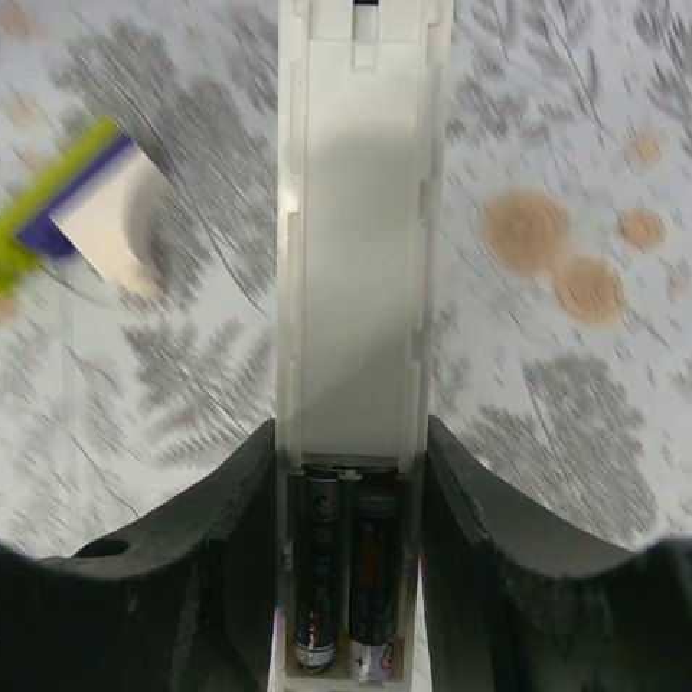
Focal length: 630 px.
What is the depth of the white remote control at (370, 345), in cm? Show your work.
Actual size ≈ 2.7 cm
Opposite edges: (278, 345), (427, 346)
Size in the image = √((427 - 278)² + (346 - 345)²) = 149 px
Distance = focal length × actual size / size in the image = 630 × 2.7 / 149 = 11.4 cm
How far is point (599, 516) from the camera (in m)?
0.280
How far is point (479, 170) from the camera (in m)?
0.292
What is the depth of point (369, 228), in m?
0.108
